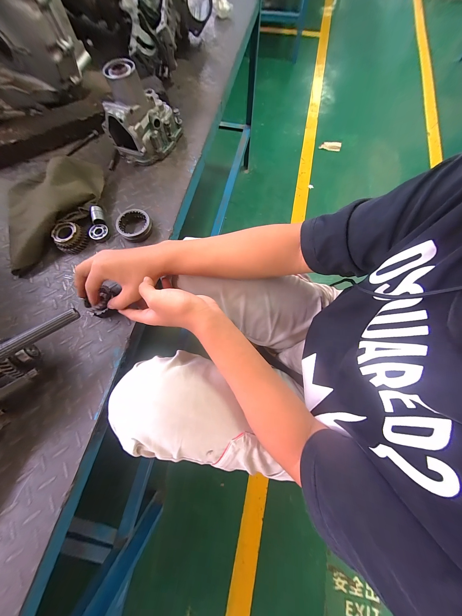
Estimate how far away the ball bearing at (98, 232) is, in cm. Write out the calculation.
Edge pixels: (88, 233), (109, 233)
Real size ≈ 4.7 cm
Apparent size = 109 - 88 = 21 px
Focal length ≈ 200 px
Distance = focal length · real size / apparent size = 200 · 4.7 / 21 = 44.8 cm
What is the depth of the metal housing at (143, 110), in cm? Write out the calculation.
Edge pixels: (131, 60), (131, 163)
Real size ≈ 23.8 cm
Apparent size = 163 - 60 = 103 px
Distance = focal length · real size / apparent size = 200 · 23.8 / 103 = 46.2 cm
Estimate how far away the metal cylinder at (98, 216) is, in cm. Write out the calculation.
Edge pixels: (97, 205), (97, 224)
Real size ≈ 4.3 cm
Apparent size = 224 - 205 = 19 px
Distance = focal length · real size / apparent size = 200 · 4.3 / 19 = 45.3 cm
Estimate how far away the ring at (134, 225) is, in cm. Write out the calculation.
Edge pixels: (115, 225), (152, 225)
Real size ≈ 8.1 cm
Apparent size = 152 - 115 = 37 px
Distance = focal length · real size / apparent size = 200 · 8.1 / 37 = 43.8 cm
